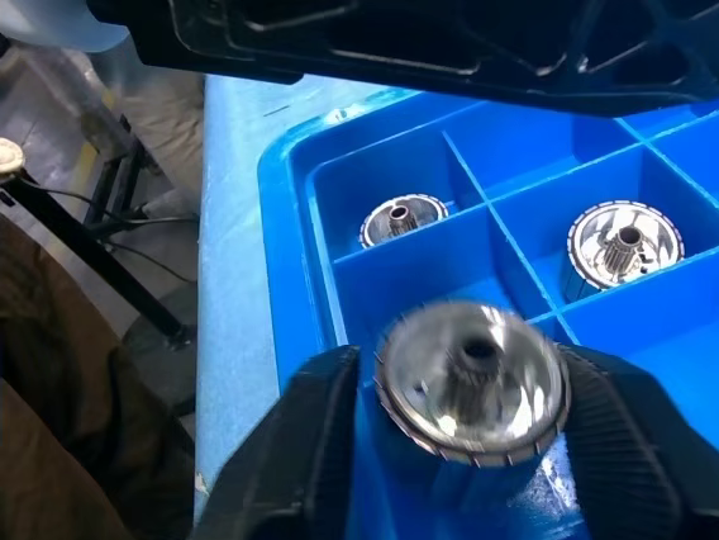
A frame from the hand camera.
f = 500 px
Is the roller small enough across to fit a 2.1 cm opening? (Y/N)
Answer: N
